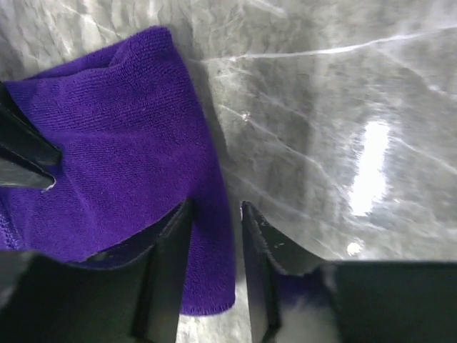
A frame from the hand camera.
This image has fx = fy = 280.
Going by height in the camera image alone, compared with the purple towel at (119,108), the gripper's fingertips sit lower.
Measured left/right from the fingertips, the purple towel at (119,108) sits 50 mm left.
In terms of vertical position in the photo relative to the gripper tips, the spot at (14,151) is further up.
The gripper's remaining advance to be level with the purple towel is 35 mm.
